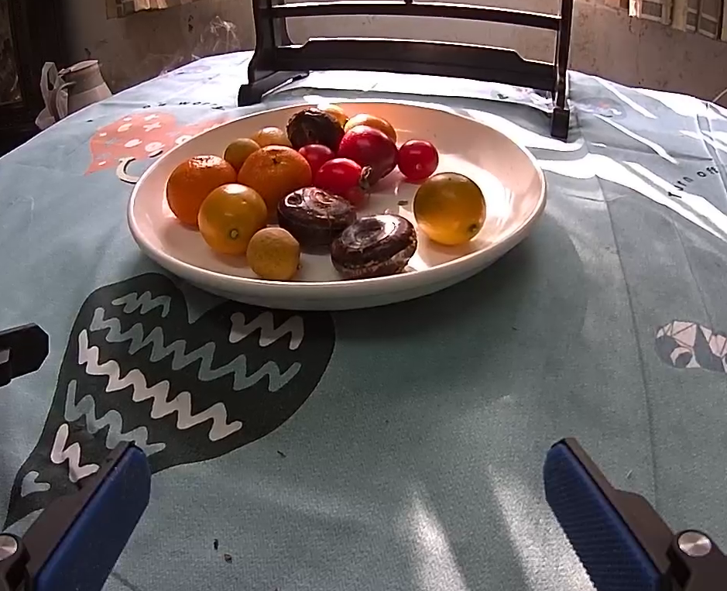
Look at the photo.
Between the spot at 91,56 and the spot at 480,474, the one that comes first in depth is the spot at 480,474.
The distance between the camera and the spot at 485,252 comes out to 0.203 meters.
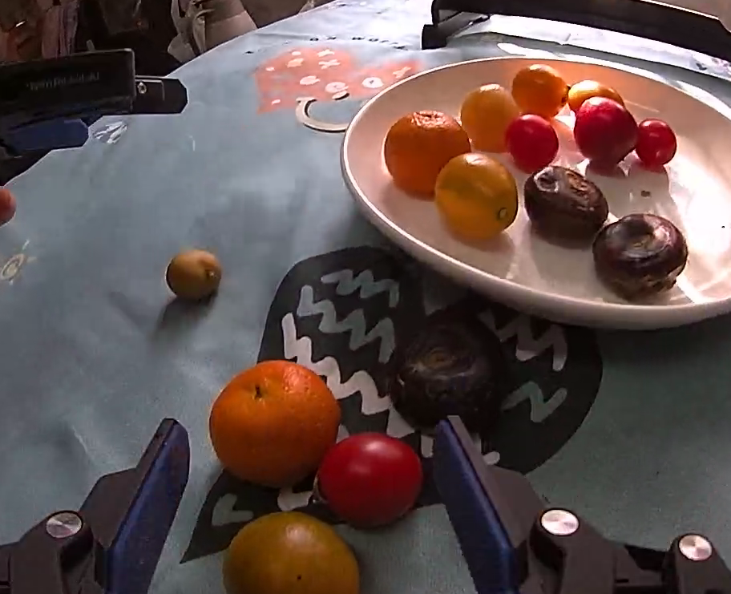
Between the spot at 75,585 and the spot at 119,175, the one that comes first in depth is the spot at 75,585.
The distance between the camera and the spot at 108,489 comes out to 0.082 meters.
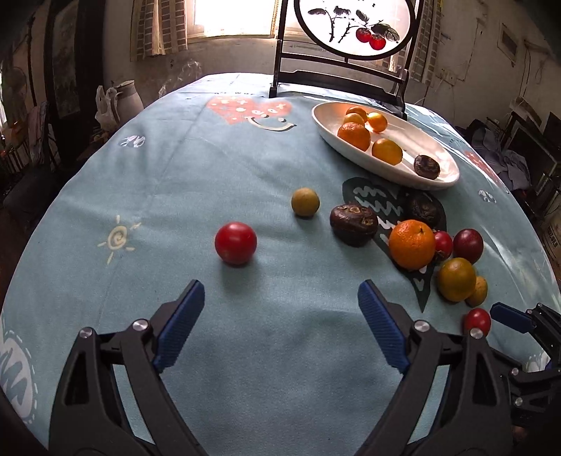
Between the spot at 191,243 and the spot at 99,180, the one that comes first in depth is the spot at 191,243.
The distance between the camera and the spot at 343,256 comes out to 0.169 meters.
